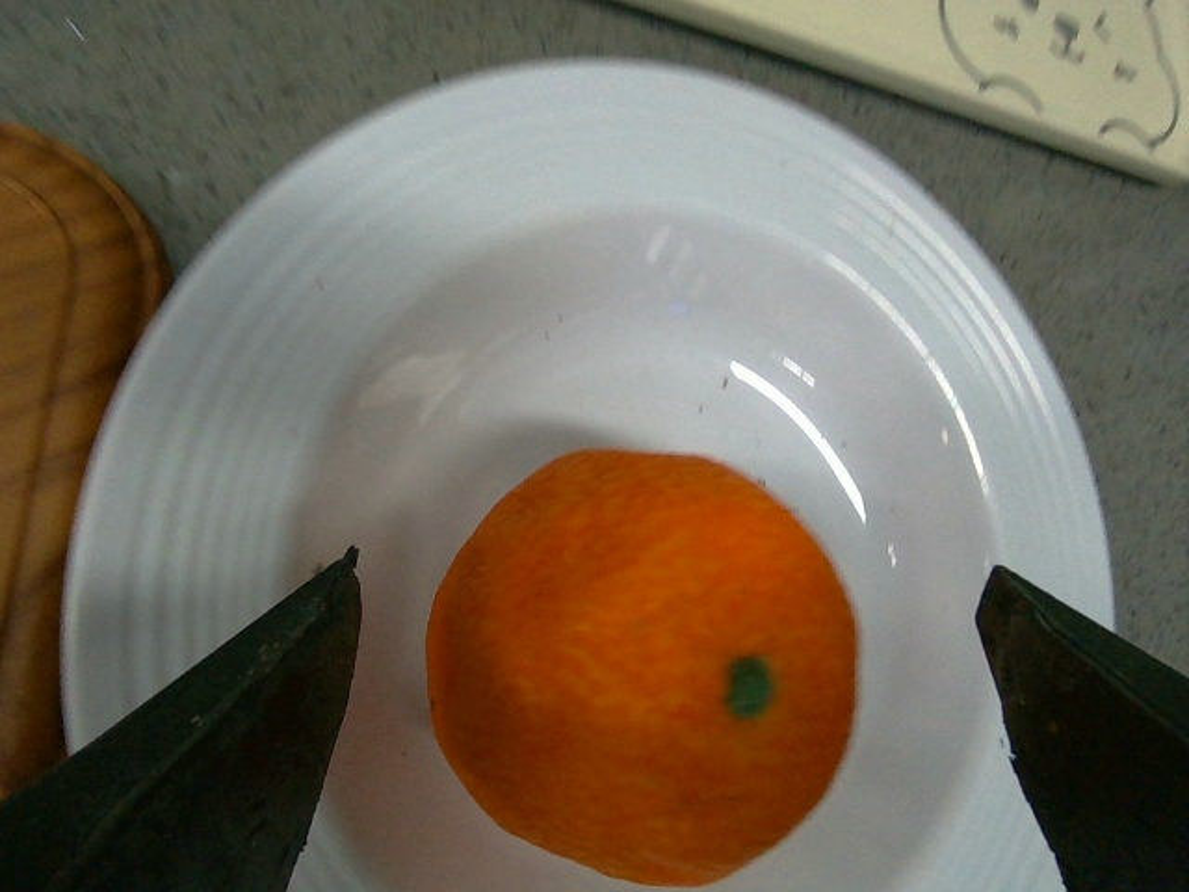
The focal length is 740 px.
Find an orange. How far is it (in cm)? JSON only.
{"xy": [641, 636], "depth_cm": 9.5}
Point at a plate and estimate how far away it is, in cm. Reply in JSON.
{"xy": [539, 261], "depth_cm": 15.4}
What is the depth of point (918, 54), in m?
0.23
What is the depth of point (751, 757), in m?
0.10
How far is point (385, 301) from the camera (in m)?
0.14
